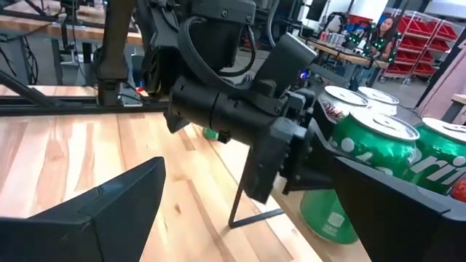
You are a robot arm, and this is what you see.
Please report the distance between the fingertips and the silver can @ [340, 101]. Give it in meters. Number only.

0.206

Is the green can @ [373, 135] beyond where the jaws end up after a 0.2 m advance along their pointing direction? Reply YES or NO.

NO

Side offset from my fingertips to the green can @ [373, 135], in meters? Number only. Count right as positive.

0.095

